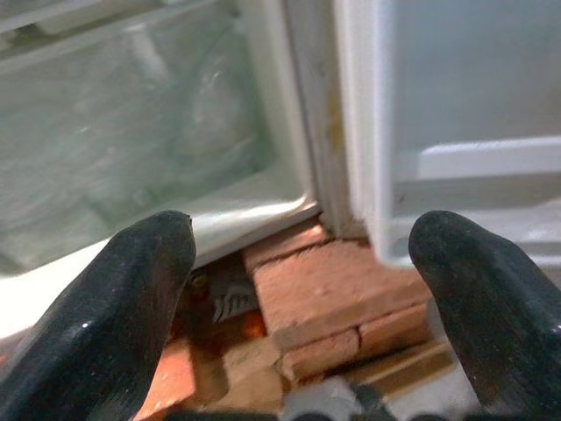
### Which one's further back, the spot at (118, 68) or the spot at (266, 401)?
spot at (266, 401)

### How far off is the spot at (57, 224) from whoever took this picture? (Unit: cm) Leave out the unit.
43.4

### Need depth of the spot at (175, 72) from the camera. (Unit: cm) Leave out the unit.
37.2

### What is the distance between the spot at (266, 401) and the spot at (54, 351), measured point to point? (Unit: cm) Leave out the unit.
52.8

